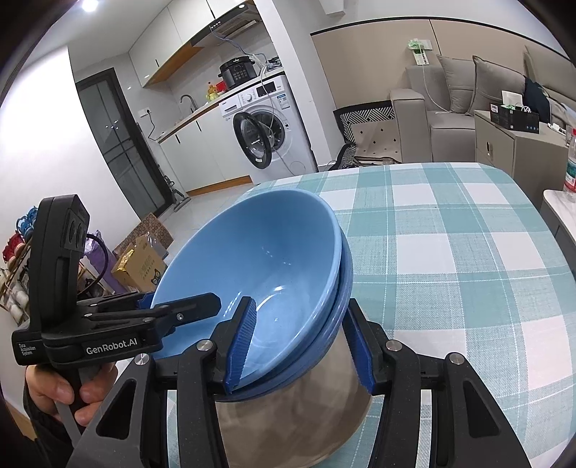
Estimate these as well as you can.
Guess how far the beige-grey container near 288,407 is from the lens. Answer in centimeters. Looks like 15.3 centimeters.
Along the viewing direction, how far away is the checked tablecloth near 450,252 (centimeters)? About 23.5 centimeters.
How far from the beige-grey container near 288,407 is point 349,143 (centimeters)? Around 208.8 centimeters, point to point.
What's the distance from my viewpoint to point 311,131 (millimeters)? Estimated at 1442 millimeters.
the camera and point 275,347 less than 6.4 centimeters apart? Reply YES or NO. NO
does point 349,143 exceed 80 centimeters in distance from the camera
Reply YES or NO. YES
